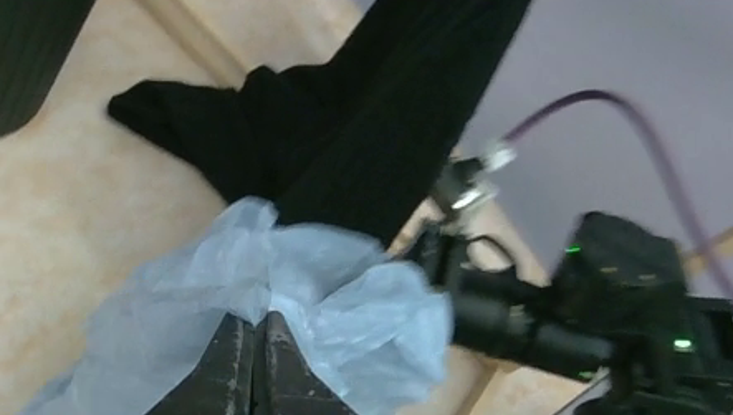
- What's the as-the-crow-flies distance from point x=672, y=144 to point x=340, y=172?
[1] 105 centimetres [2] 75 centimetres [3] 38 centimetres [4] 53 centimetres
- [4] 53 centimetres
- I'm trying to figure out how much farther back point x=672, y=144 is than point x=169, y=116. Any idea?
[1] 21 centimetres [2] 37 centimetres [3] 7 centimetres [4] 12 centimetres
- [1] 21 centimetres
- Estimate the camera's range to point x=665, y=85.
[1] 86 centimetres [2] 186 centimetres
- [1] 86 centimetres
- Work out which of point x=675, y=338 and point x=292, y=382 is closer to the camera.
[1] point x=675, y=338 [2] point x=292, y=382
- [2] point x=292, y=382
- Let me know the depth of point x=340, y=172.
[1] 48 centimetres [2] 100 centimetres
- [1] 48 centimetres
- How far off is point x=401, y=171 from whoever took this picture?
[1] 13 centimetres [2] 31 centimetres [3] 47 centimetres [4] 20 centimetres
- [3] 47 centimetres
